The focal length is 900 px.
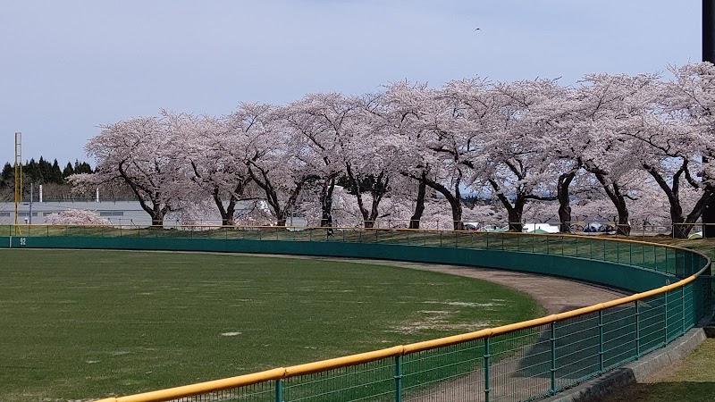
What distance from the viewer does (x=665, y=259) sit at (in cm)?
2769

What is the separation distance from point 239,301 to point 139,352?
33.7 ft

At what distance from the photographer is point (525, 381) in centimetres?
1180

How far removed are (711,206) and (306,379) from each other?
45013 mm

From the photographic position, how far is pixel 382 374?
9711 millimetres

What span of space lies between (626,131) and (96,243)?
41.3m

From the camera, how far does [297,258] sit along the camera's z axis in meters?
55.6

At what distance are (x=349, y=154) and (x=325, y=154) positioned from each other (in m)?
4.47

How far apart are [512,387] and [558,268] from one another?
1174 inches

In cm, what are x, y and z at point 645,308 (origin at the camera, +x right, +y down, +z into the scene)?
(505, 189, 1580)

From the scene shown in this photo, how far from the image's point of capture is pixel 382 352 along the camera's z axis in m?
9.03

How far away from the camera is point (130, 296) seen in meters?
30.4

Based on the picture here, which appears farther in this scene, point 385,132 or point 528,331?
point 385,132

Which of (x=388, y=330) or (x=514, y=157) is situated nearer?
(x=388, y=330)

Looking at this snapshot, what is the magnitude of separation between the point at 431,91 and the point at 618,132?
20.1 metres

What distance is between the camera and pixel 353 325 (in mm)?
22547

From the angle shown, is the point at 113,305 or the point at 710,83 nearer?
the point at 113,305

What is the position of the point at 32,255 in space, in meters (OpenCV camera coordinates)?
(-21.29, 3.54, 59.12)

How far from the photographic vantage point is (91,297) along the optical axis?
97.4 ft

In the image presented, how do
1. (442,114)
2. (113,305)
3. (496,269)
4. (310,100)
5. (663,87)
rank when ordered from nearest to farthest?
1. (113,305)
2. (496,269)
3. (663,87)
4. (442,114)
5. (310,100)

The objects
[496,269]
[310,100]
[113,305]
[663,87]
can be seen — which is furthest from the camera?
[310,100]

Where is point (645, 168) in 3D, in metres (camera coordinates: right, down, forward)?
(16.12, -1.82, 50.47)

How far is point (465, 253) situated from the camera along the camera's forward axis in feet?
163
